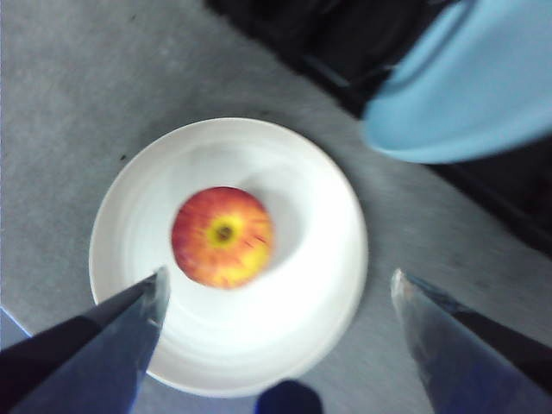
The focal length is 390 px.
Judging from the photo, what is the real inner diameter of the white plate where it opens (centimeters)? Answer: 19.0 centimeters
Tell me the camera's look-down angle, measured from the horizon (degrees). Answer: 81 deg
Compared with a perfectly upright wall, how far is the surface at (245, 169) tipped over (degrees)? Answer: 84 deg
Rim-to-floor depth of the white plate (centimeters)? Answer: 2.2 centimeters
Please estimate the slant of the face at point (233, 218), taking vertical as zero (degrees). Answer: 86 deg
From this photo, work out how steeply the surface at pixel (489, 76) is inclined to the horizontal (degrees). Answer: 56 deg
